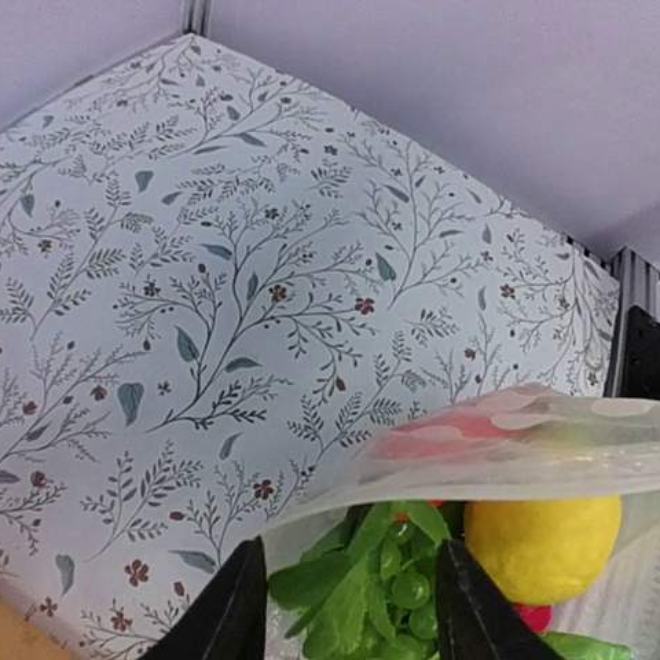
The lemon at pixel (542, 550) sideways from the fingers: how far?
0.074 m to the right
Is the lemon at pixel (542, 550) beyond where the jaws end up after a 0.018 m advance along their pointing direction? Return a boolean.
True
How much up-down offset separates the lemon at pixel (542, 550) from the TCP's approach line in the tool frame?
0.059 m down
